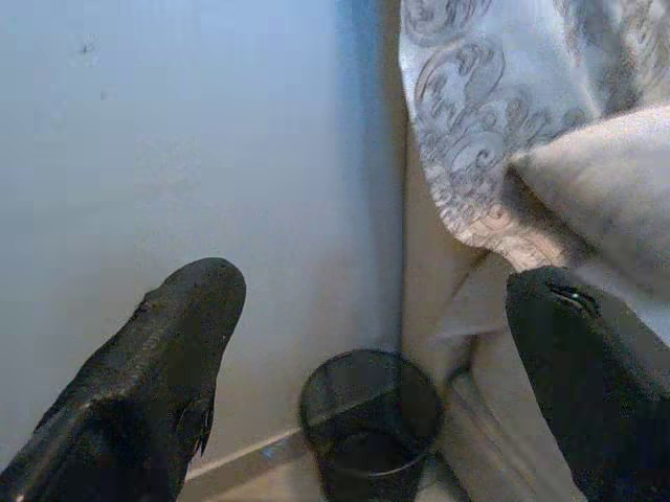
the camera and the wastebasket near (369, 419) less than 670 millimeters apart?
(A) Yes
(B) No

B

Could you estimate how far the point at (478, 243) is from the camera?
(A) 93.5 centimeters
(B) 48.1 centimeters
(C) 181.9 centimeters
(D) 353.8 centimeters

B

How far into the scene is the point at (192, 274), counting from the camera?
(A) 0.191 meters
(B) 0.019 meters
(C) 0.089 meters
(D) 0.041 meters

C

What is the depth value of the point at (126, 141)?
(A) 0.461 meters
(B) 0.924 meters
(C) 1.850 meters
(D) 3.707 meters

A

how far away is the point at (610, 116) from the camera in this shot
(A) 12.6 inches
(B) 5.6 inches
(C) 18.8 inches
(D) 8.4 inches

C

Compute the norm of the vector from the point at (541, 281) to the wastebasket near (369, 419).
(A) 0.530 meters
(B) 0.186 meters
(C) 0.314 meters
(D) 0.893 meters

D

